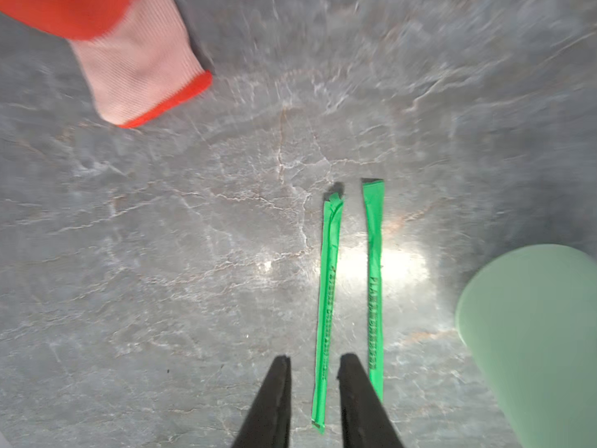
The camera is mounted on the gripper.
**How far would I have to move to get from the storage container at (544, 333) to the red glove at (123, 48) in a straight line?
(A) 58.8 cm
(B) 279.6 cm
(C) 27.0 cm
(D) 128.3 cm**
C

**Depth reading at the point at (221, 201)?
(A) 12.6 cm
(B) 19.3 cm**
B

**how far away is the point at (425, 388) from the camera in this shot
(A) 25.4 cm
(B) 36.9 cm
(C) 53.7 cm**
A

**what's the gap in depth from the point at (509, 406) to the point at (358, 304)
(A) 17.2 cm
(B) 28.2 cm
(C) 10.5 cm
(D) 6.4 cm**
D

